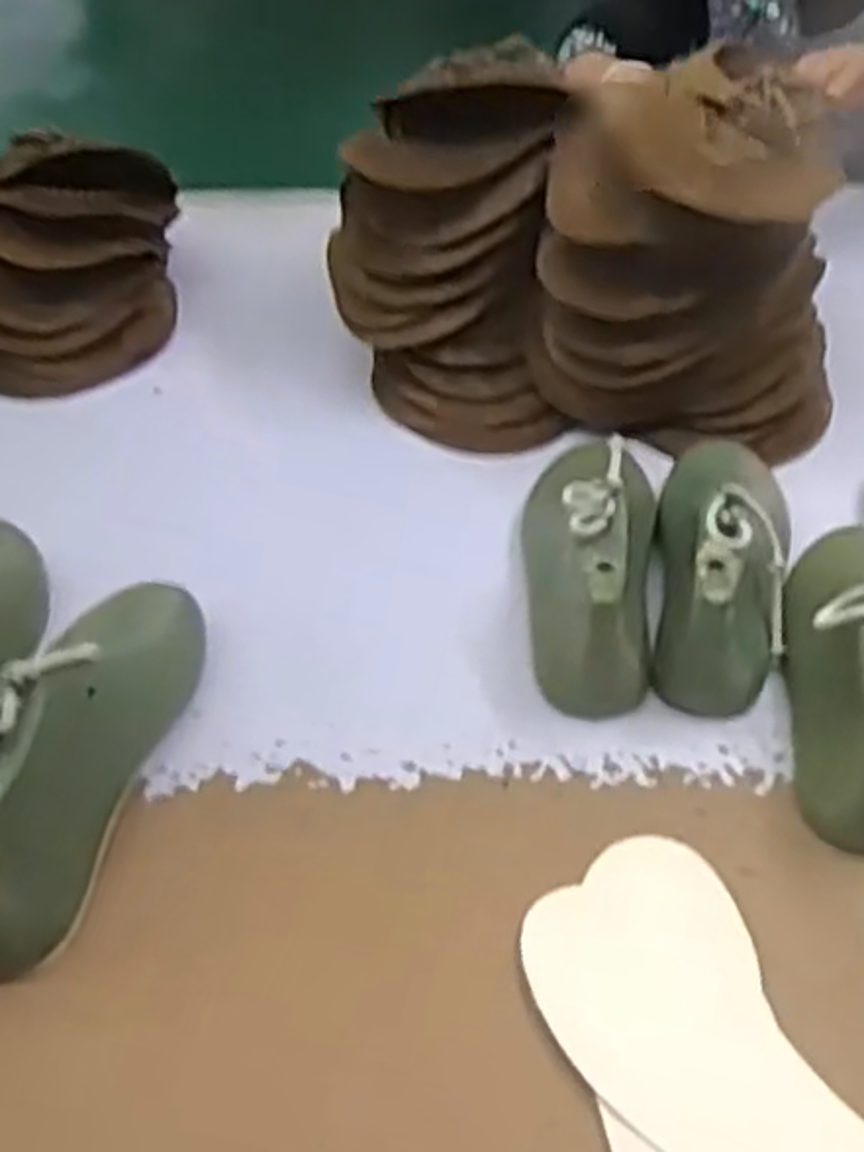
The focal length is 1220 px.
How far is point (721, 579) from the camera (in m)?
0.70
